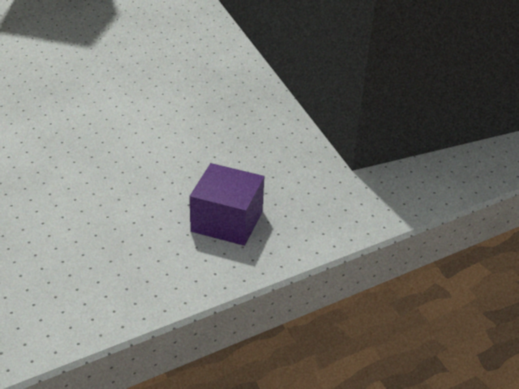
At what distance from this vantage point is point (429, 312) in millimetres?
1200

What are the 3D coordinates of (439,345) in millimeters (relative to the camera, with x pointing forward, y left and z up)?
(1152, -259, -217)

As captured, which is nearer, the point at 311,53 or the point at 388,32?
the point at 388,32

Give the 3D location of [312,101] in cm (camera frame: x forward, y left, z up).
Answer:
(44.9, -3.0, 5.2)

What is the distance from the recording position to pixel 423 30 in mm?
380

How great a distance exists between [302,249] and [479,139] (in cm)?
13.6

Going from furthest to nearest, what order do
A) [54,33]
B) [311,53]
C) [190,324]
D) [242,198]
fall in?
[54,33], [311,53], [242,198], [190,324]

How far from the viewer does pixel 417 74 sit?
396 millimetres

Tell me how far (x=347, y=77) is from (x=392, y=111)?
0.029m

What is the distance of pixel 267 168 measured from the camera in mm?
420

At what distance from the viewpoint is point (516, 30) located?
40.4cm

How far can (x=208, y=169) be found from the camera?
1.254 ft

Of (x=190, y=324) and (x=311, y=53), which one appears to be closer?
(x=190, y=324)

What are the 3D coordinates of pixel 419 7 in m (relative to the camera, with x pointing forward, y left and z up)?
(0.371, -0.074, 0.086)

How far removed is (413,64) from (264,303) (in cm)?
13.7

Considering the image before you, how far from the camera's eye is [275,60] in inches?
19.21

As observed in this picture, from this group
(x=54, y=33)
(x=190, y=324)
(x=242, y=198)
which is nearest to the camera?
(x=190, y=324)

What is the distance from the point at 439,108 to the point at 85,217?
0.620 ft

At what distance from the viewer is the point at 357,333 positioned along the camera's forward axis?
3.819 ft

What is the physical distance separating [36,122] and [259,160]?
0.127 m

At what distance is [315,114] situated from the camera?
449 mm

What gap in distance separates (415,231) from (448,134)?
72 millimetres
